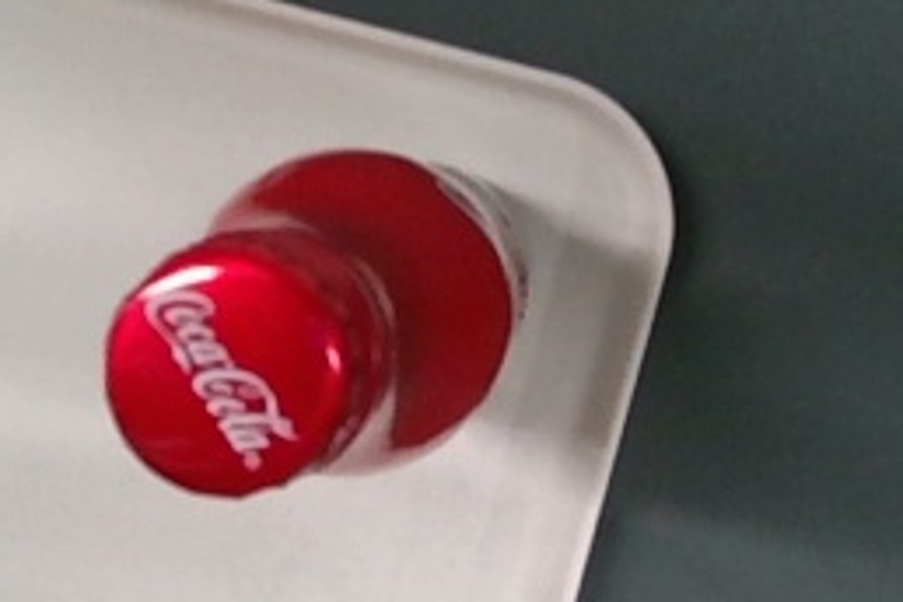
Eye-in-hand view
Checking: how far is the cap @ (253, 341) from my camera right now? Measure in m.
0.171m.

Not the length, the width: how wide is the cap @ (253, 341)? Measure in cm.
It's about 3.8cm across.

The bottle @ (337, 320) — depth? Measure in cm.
Estimated at 17.3cm.

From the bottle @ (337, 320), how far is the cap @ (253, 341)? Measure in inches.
About 0.4in.

